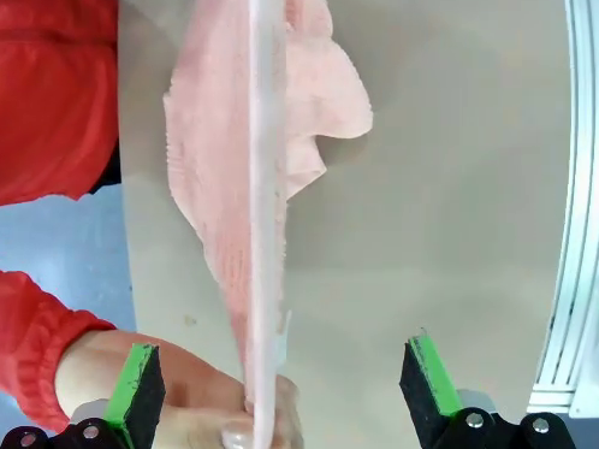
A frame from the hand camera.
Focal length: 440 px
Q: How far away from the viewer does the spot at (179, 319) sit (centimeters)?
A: It's roughly 62.8 cm from the lens.
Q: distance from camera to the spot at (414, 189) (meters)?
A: About 0.500 m from the camera.
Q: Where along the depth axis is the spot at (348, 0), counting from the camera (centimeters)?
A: Roughly 47.1 cm.
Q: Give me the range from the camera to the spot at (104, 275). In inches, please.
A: About 70.1 in from the camera.
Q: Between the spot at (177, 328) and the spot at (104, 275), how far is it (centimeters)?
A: About 133.1 cm, straight-line.
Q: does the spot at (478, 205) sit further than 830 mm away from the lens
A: no
